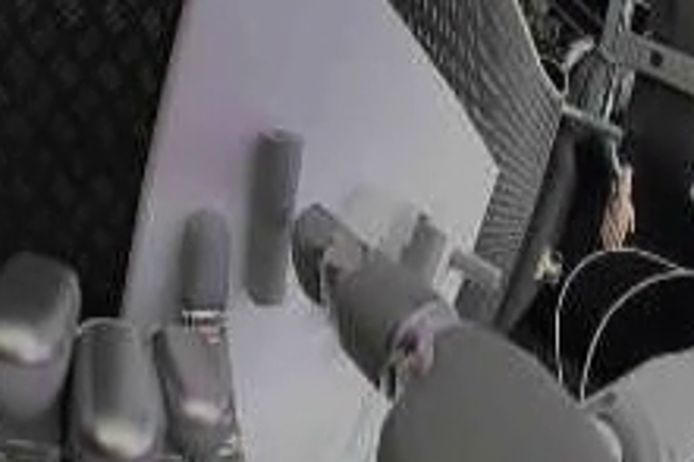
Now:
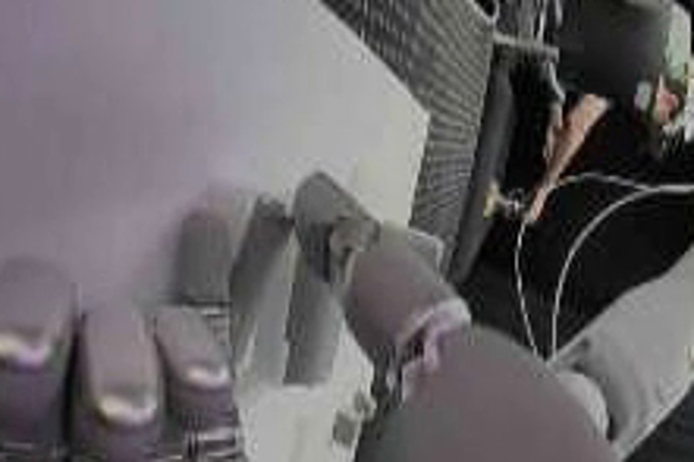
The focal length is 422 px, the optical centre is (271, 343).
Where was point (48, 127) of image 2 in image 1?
[282, 110]
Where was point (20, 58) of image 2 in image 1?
[278, 63]
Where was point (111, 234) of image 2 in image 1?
[297, 189]
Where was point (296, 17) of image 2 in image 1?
[416, 75]
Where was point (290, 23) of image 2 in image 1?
[412, 79]
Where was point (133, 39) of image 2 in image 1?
[331, 70]
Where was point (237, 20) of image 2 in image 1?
[383, 71]
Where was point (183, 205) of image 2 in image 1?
[335, 186]
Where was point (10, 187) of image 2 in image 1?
[258, 138]
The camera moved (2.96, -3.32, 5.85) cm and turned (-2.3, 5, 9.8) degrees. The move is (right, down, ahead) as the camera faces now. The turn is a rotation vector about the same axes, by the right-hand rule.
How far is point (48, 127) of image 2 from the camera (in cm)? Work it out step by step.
In image 1: (282, 110)
Lens distortion: too large to triangulate
Depth ≈ 8.2 cm
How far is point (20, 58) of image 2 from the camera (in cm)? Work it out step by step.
In image 1: (278, 63)
Lens distortion: too large to triangulate
Depth ≈ 7.1 cm
